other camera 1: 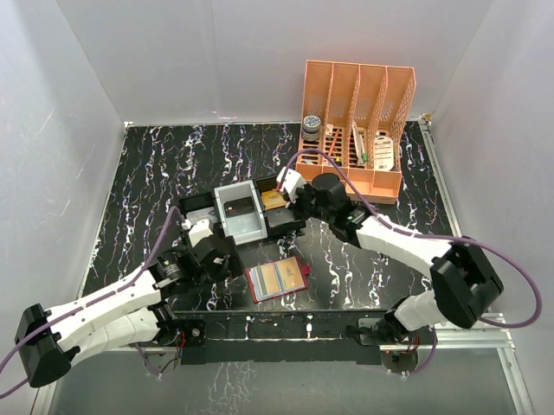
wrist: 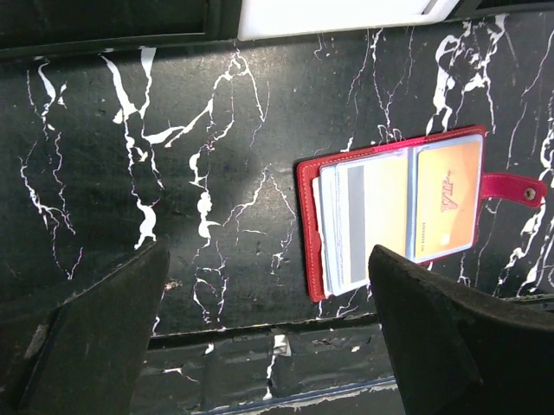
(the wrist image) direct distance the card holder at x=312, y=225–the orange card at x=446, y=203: 11.1 cm
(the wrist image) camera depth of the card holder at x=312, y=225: 22.6 cm
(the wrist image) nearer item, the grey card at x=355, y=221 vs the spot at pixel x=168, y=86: the spot at pixel x=168, y=86
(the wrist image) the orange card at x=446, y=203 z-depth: 25.7 cm
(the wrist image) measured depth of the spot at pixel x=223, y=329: 23.7 cm
